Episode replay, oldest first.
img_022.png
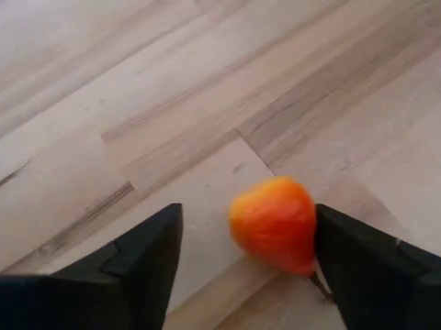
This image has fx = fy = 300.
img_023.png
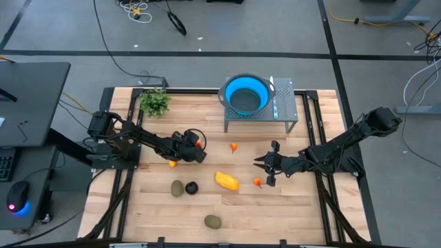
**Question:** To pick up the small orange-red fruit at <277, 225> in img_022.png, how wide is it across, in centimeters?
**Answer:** 2.9 cm.

